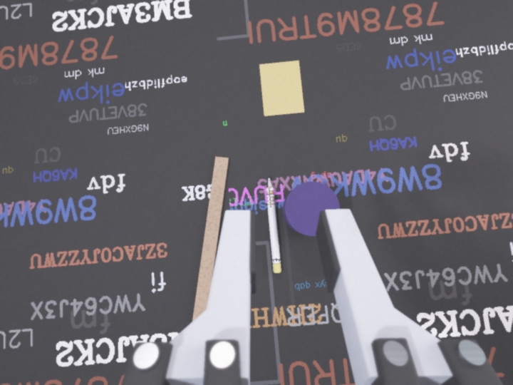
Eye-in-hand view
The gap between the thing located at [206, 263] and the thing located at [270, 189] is 4 cm.
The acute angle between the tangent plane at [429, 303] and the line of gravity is 90°.
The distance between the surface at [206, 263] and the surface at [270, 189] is 9 cm.
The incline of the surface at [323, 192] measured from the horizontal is 0°.
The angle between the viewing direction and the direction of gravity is 6°.
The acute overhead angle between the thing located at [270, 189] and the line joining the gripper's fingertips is 86°.
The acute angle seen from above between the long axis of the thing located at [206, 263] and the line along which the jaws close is 82°.
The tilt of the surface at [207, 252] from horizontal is 0°.
